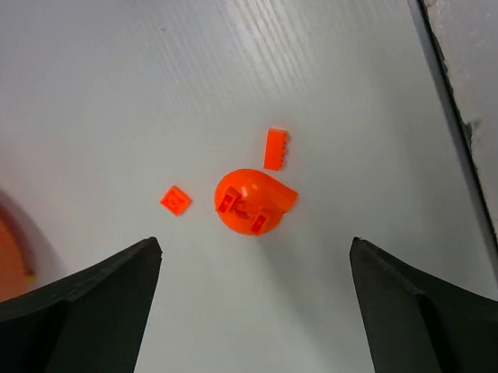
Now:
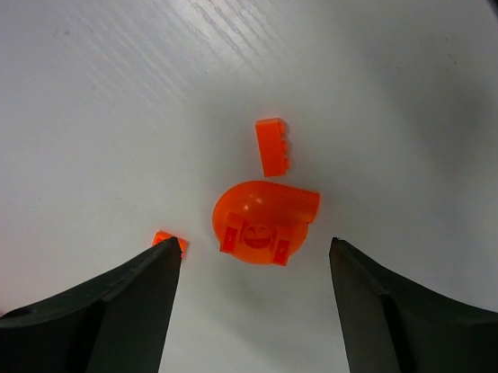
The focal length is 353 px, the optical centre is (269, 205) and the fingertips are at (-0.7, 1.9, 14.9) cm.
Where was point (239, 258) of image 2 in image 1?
[226, 220]
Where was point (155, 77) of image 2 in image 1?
[212, 77]
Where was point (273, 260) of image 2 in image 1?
[250, 229]
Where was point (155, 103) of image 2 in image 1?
[205, 94]
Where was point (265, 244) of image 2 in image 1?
[248, 217]
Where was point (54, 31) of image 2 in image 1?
[155, 25]
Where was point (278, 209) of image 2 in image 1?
[265, 195]
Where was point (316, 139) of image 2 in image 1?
[307, 154]
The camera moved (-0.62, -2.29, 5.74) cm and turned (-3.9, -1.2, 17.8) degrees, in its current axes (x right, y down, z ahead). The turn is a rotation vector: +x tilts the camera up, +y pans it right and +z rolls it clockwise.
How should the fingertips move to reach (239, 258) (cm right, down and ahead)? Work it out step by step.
Match in image 1: (226, 220)
Lens distortion: small
Without the rotation = (226, 220) rotated by (3.9, 1.2, -17.8) degrees = (236, 208)
Shift in y = 208 - 258 = -50 px
Pixels from centre = 208 - 205 = 3 px
Depth = (focal length × move down - pixels from centre × move ahead) / shift = (353 × (-2.29) - 3 × 5.74) / (-50) = (-808.37 - 17.22) / (-50) = -825.59 / (-50) = 16.5 cm
Right of the camera = (x - centre x) × depth / focal length = (239 - 269) × 16.5 / 353 = -1.4 cm
Down from the camera = (y - centre y) × depth / focal length = (258 - 205) × 16.5 / 353 = 2.5 cm
Offset = (right, down, depth) - fingertips = (-1.4, 2.5, 16.5) - (-0.7, 1.9, 14.9) = (-0.7, 0.6, 1.6) cm
Between the fingers? maybe
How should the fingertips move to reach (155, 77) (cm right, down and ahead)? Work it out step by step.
Match in image 1: (212, 77)
Lens distortion: small
Without the rotation = (212, 77) rotated by (3.9, 1.2, -17.8) degrees = (177, 73)
Shift in x = 177 - 155 = 22 px
Pixels from centre = 177 - 269 = -92 px
Depth = (focal length × move right - pixels from centre × move ahead) / shift = (353 × (-0.62) - (-92) × 5.74) / 22 = (-218.86 - (-528.08)) / 22 = 309.22 / 22 = 14.1 cm
Right of the camera = (x - centre x) × depth / focal length = (155 - 269) × 14.1 / 353 = -4.6 cm
Down from the camera = (y - centre y) × depth / focal length = (77 - 205) × 14.1 / 353 = -5.1 cm
Offset = (right, down, depth) - fingertips = (-4.6, -5.1, 14.1) - (-0.7, 1.9, 14.9) = (-3.9, -7.0, -0.8) cm
Between the fingers? no
